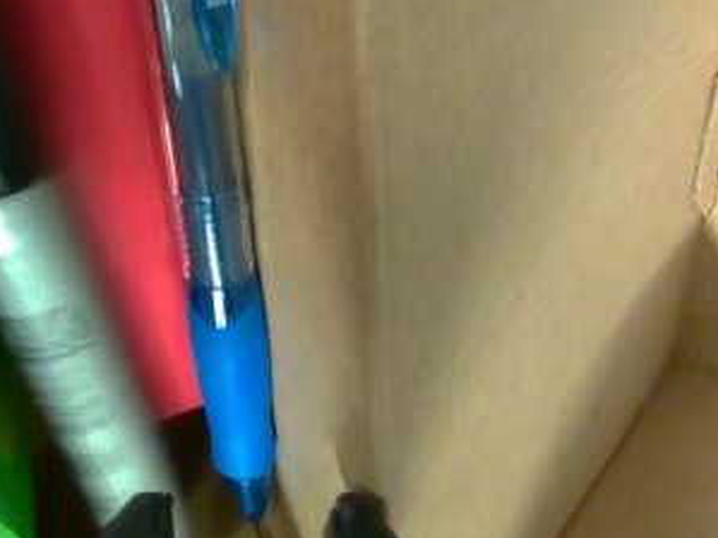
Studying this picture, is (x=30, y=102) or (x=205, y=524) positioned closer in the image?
(x=30, y=102)

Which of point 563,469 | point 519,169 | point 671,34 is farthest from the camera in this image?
point 563,469

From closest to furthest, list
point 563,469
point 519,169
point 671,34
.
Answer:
1. point 519,169
2. point 671,34
3. point 563,469

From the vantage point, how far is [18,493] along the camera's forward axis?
110mm

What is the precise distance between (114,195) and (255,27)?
0.03 metres

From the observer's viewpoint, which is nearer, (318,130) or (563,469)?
(318,130)

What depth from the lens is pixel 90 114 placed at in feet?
0.31

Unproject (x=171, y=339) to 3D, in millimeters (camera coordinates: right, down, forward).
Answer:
(-29, 11, 118)

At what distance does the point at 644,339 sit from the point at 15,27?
0.480 ft

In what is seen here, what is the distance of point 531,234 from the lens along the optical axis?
117 mm

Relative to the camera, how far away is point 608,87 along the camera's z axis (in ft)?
0.40

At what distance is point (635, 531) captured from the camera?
170mm

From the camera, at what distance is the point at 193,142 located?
9.4 cm

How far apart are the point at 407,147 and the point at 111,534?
51 mm

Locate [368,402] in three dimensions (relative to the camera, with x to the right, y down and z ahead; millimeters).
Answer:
(1, 17, 100)

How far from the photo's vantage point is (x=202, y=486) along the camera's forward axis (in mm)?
144

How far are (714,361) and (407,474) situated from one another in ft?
0.41

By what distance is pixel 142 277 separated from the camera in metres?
0.11

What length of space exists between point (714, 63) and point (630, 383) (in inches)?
2.76

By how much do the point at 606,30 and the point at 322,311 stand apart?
0.06 metres

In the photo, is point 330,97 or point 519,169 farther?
point 519,169

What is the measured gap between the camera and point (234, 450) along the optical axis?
126mm

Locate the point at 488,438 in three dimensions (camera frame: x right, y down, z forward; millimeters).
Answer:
(20, 27, 126)
